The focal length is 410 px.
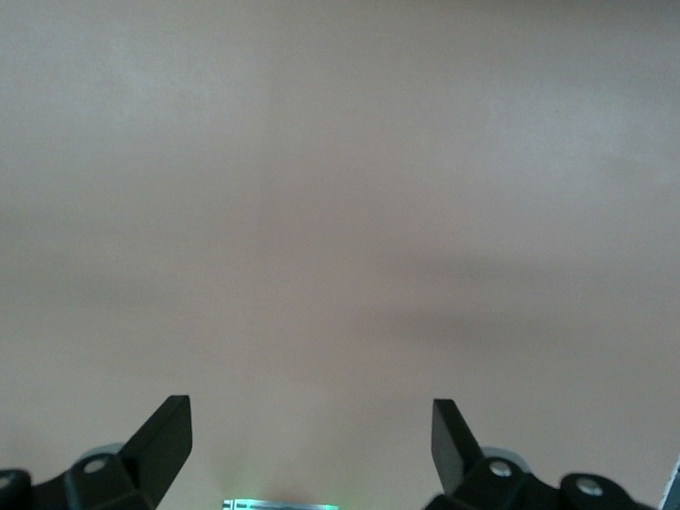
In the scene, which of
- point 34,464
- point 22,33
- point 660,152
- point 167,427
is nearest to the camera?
point 167,427

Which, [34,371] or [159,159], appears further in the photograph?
[34,371]

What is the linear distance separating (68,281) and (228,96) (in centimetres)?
34.5

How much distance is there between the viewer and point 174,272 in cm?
58.1

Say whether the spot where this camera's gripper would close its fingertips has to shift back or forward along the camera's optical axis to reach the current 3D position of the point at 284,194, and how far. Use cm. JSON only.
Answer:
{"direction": "forward", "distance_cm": 39.9}

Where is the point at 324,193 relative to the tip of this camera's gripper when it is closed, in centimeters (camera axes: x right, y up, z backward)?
(-1.4, 14.6, -40.3)

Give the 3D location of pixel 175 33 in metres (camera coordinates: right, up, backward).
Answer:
(-0.208, 0.279, -0.508)

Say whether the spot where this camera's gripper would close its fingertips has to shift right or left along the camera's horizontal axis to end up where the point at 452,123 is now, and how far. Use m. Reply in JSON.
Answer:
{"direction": "right", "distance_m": 0.158}

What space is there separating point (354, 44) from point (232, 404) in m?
0.548

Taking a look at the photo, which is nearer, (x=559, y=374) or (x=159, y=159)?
(x=159, y=159)

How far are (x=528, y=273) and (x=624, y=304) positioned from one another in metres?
0.168

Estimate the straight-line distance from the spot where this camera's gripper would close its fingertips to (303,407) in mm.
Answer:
516

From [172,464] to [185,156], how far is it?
0.483 meters

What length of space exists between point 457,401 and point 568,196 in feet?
1.166

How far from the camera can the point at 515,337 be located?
2.084ft

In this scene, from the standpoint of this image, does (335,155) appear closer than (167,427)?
No

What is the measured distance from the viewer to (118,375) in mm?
616

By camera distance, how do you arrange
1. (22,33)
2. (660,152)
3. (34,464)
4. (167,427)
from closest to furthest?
(167,427)
(22,33)
(660,152)
(34,464)

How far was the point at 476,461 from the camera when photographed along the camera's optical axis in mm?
113

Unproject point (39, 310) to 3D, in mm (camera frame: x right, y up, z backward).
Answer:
(-435, -78, -585)

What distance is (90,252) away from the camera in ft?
1.865

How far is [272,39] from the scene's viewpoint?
51.6cm

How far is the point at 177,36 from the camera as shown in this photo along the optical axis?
509 millimetres

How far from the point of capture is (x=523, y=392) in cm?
66.0

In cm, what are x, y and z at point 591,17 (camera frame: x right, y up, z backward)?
(32.3, 31.1, -52.9)

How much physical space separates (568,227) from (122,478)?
633 mm

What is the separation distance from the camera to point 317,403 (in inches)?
25.41
